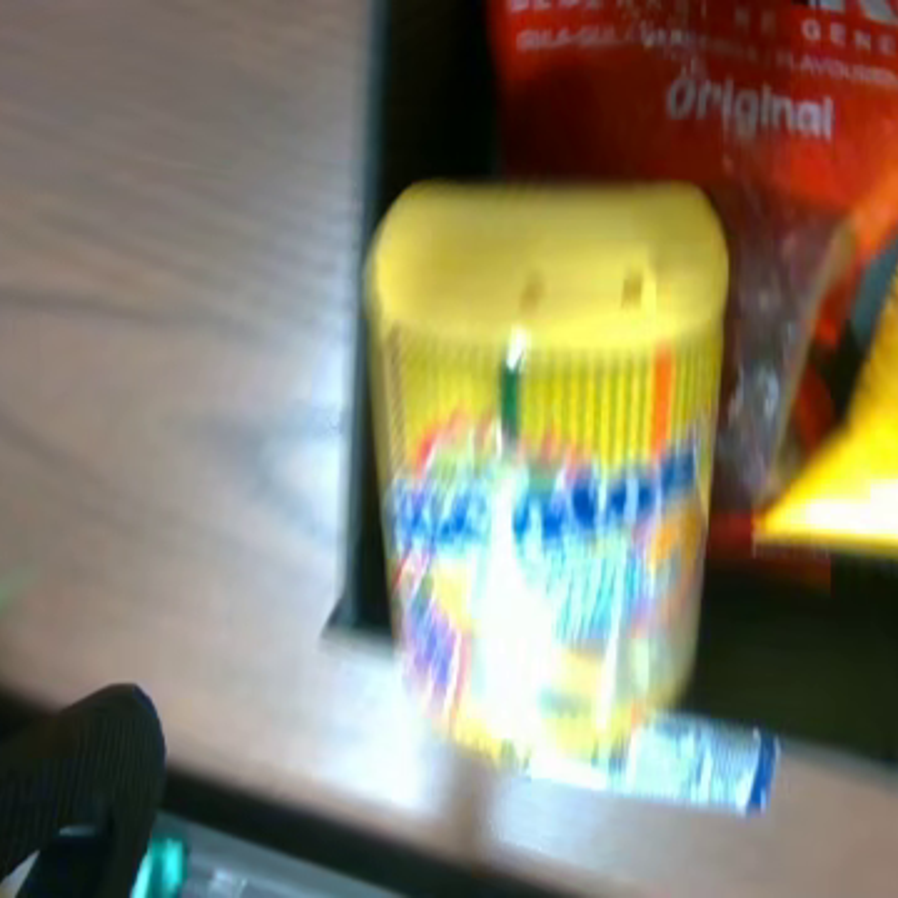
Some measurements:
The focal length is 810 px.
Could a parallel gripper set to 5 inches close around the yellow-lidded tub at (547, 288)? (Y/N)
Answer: Y
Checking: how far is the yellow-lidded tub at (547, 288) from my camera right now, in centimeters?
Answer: roughly 10.8 centimeters
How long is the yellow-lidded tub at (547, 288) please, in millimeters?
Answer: roughly 92 millimeters
